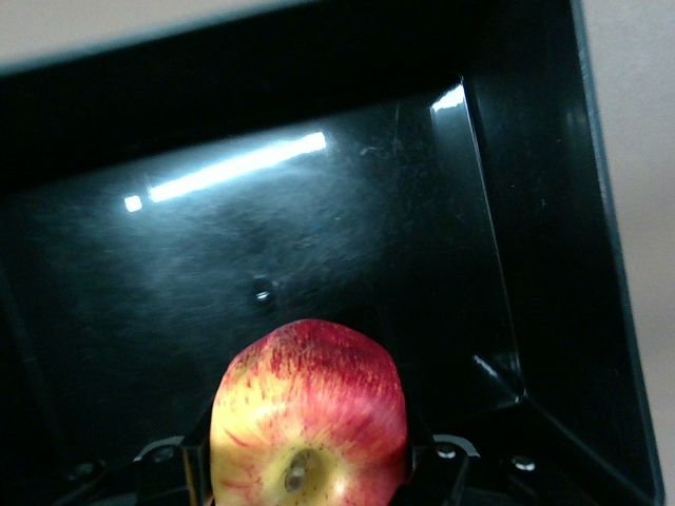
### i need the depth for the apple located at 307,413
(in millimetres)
116 millimetres

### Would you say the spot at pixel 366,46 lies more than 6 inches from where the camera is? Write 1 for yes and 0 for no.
1

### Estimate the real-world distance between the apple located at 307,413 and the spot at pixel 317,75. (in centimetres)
16.9 centimetres

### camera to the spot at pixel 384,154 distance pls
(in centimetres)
24.8 centimetres

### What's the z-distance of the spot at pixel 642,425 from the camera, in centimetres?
17.2 centimetres

